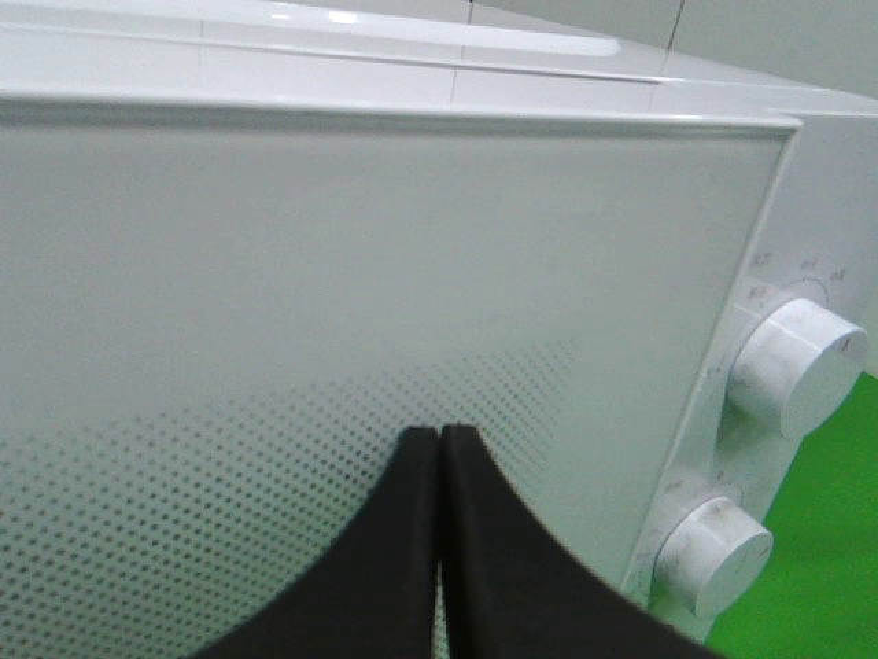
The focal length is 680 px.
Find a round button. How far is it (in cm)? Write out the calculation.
Location: (711, 559)
Opposite edges: (676, 595), (749, 517)
Size in the image = √((749 - 676)² + (595 - 517)²) = 107 px
Physical size ≈ 4.5 cm
Depth = focal length · physical size / size in the image = 680 · 4.5 / 107 = 28.6 cm
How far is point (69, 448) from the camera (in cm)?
8.9
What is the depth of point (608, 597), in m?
0.07
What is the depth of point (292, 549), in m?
0.12
